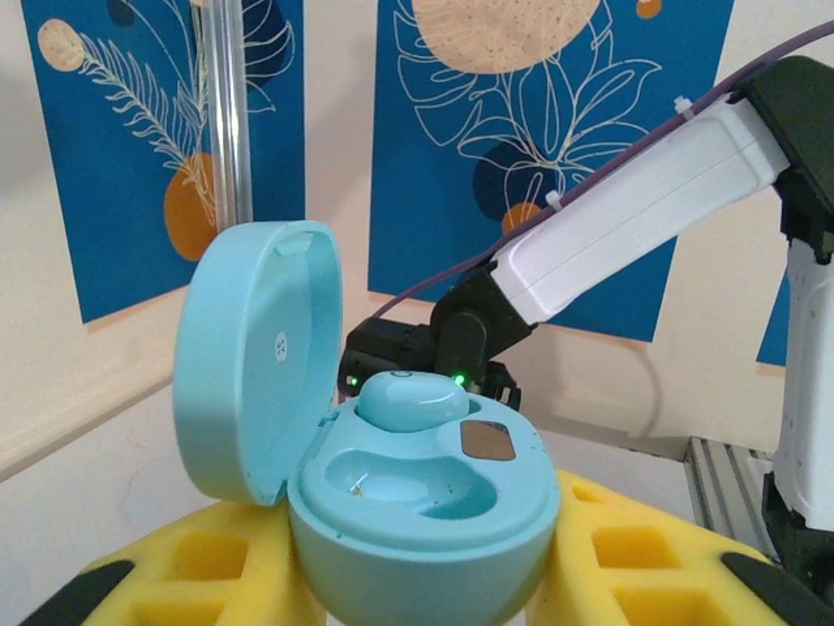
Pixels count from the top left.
Tell me whether the lid is left or right of the blue charging case at <418, 483> in the image.
left

quick one: does the lid move right or left to get to the pale blue earbud?
right

